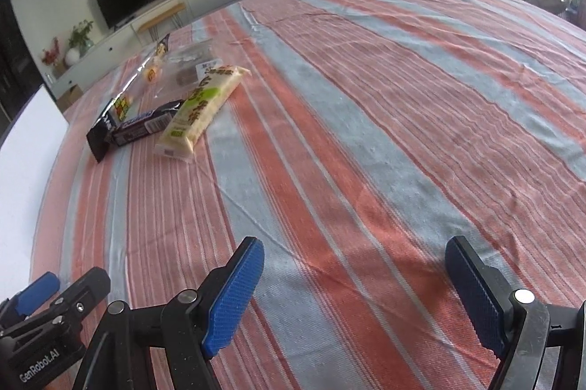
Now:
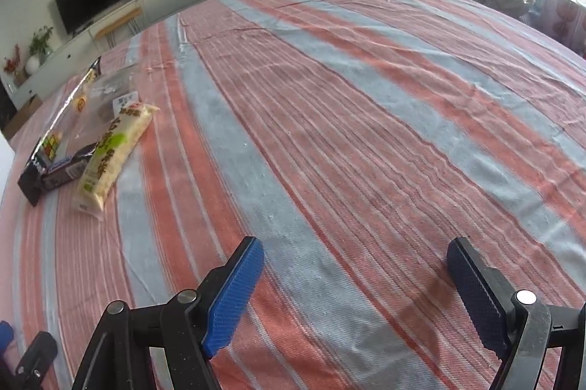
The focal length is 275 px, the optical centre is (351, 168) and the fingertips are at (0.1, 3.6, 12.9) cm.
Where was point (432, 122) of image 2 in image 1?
[494, 89]
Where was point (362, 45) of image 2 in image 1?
[428, 30]
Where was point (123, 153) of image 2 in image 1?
[215, 105]
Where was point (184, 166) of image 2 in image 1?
[283, 114]
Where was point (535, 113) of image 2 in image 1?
[574, 89]
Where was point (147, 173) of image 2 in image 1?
[242, 121]
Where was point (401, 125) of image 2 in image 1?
[470, 89]
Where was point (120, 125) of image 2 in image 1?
[212, 81]
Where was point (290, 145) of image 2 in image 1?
[381, 99]
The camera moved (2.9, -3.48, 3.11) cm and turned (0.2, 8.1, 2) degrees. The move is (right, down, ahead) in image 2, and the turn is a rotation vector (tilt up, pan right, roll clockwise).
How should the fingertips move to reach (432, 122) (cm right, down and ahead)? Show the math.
Same point in image 1: (494, 89)
Lens distortion: too large to triangulate
Estimated depth ≈ 16.8 cm
Right of the camera ≈ 5.1 cm
Down from the camera ≈ -2.9 cm
From the fingertips = (right, down, depth) − fingertips = (5.1, -2.9, 16.8) − (0.1, 3.6, 12.9) = (5.0, -6.5, 3.9) cm
Would the fingertips close on that exact spot? no
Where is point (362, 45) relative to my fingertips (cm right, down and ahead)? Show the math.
Same point in image 1: (428, 30)
Lens distortion: too large to triangulate
Estimated depth ≈ 23.6 cm
Right of the camera ≈ 1.1 cm
Down from the camera ≈ -11.3 cm
From the fingertips = (right, down, depth) − fingertips = (1.1, -11.3, 23.6) − (0.1, 3.6, 12.9) = (1.0, -14.9, 10.7) cm
Would the fingertips close on that exact spot? no
